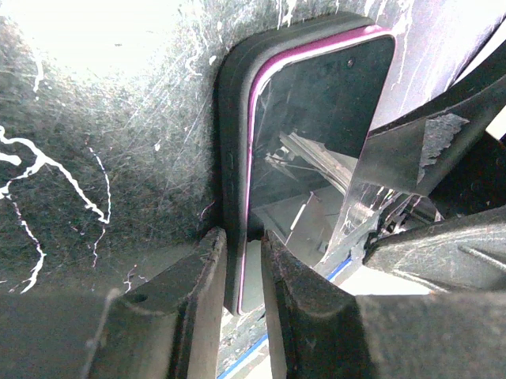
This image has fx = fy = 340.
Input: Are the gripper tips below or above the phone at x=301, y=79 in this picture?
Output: Below
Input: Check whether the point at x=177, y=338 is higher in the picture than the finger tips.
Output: No
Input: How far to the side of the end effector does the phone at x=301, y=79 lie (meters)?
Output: Right: 0.019 meters
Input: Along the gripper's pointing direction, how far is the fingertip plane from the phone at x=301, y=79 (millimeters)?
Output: 14 millimeters
